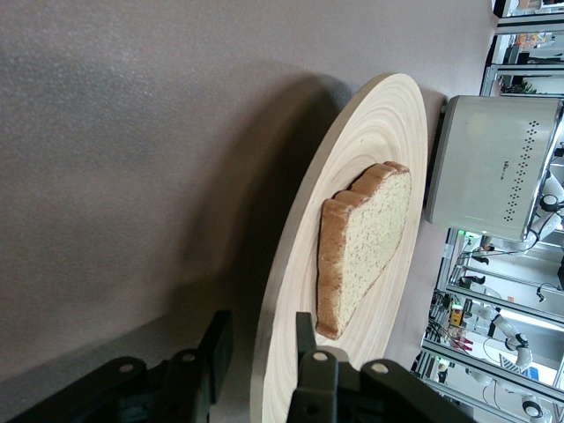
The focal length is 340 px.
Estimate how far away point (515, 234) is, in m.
0.588
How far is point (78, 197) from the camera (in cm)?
10.8
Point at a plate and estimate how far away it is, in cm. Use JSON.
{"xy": [389, 123], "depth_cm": 26.2}
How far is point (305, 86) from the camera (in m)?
0.210
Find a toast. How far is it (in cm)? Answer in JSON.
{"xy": [370, 239], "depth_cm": 27.2}
